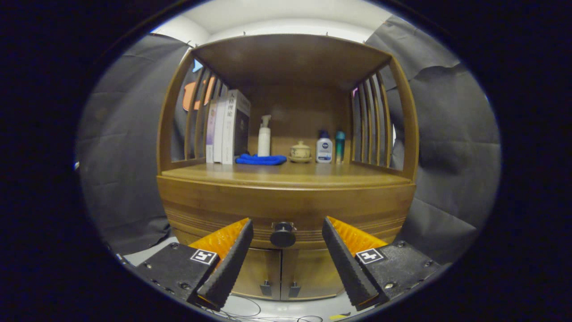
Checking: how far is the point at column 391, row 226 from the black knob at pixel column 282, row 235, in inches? Roughly 9.3 inches
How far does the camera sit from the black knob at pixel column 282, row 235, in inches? Roughly 6.3 inches
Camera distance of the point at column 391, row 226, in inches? Roughly 8.5 inches
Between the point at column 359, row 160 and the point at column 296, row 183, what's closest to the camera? The point at column 296, row 183
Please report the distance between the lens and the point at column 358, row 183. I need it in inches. Roughly 8.6 inches
